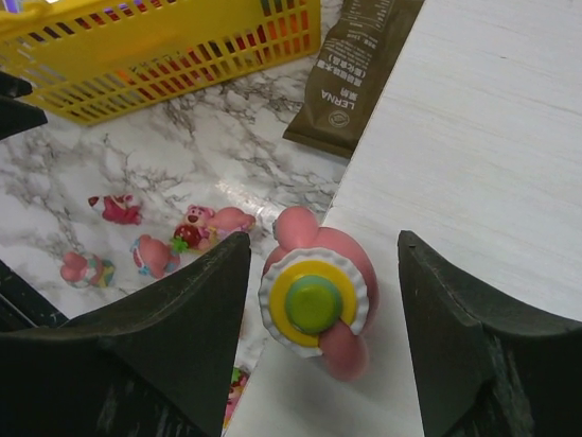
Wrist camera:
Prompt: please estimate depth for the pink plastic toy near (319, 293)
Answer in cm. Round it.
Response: About 12 cm.

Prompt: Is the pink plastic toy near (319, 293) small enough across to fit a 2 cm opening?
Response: No.

